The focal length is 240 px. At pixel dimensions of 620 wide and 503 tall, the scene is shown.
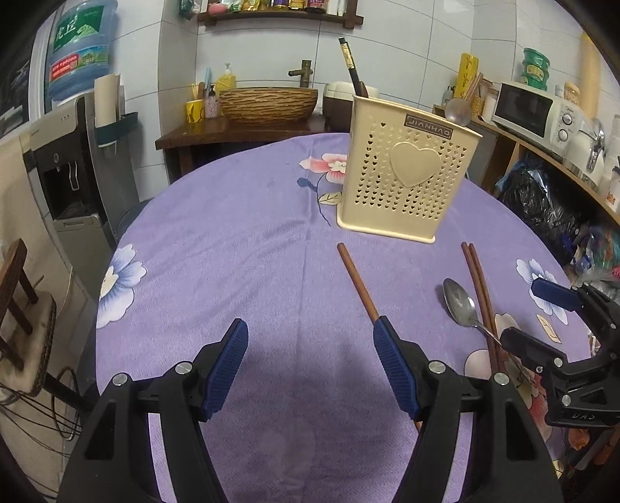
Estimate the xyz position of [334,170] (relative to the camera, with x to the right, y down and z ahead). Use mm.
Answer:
(44, -163, 413)

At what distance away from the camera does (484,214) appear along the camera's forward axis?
0.377 metres

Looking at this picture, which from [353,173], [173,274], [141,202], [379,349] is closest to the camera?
[379,349]

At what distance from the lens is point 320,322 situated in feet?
0.603

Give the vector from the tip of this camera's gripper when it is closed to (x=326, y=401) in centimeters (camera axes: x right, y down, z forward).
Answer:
(1.1, 5.9, 0.7)

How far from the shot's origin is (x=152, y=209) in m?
0.281

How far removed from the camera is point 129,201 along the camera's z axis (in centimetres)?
73.3

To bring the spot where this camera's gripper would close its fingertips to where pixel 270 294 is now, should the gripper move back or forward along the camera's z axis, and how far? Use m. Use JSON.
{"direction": "forward", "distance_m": 0.069}

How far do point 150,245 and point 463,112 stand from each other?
0.400m

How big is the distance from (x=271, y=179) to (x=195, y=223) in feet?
0.489

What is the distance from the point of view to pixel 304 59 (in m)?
0.836

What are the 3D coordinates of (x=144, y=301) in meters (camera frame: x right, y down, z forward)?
(-0.149, 0.037, 0.173)

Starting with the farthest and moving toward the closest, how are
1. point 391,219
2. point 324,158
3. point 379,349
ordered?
point 324,158 > point 391,219 > point 379,349

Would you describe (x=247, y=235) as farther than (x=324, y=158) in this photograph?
No

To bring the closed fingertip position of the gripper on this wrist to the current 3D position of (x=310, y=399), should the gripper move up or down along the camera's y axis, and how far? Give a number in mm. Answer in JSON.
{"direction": "down", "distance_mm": 57}

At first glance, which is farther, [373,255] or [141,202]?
[141,202]

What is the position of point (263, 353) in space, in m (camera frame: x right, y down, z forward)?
(-0.033, 0.067, 0.159)

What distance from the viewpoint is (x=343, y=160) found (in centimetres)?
46.0

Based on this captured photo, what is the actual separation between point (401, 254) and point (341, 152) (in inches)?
13.41

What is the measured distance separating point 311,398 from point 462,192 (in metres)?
0.506

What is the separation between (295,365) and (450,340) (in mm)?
137

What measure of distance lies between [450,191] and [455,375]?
229 millimetres

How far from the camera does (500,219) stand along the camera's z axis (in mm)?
376

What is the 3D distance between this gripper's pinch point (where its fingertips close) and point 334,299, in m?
0.074

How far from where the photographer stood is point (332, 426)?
124 millimetres

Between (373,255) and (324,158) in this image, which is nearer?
(373,255)

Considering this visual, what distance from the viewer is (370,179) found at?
0.774ft
